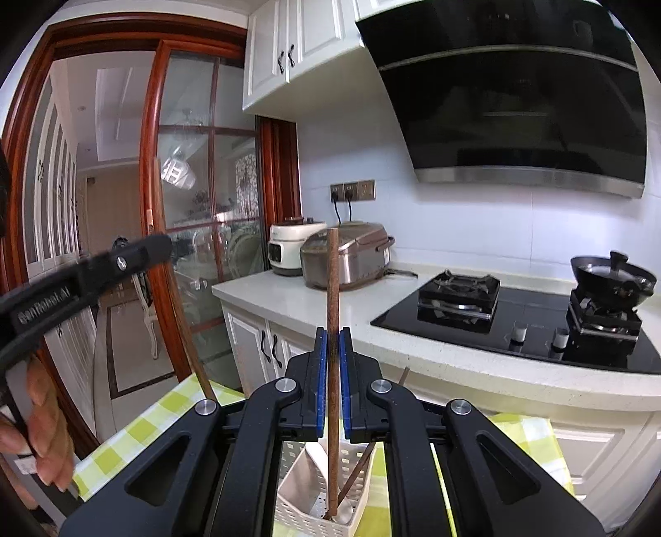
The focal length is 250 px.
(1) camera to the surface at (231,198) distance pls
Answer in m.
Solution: I'd say 1.238 metres.
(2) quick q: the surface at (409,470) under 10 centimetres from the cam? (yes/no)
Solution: Yes.
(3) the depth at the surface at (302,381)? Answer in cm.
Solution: 8.2 centimetres.
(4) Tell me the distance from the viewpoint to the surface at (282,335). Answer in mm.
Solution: It's 770 millimetres away.
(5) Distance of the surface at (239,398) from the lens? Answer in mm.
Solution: That's 477 millimetres.
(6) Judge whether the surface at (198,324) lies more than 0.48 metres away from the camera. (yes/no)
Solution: Yes.
